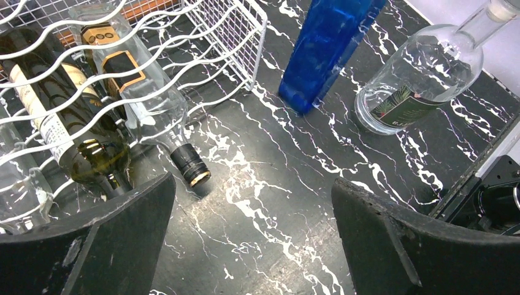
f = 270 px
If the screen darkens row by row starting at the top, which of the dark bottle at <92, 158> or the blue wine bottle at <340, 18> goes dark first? the blue wine bottle
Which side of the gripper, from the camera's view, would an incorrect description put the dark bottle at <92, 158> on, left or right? right
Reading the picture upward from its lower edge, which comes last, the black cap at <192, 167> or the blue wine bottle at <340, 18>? the blue wine bottle
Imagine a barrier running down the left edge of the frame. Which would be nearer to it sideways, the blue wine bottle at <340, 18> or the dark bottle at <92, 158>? the dark bottle
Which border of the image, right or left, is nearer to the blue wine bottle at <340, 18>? right
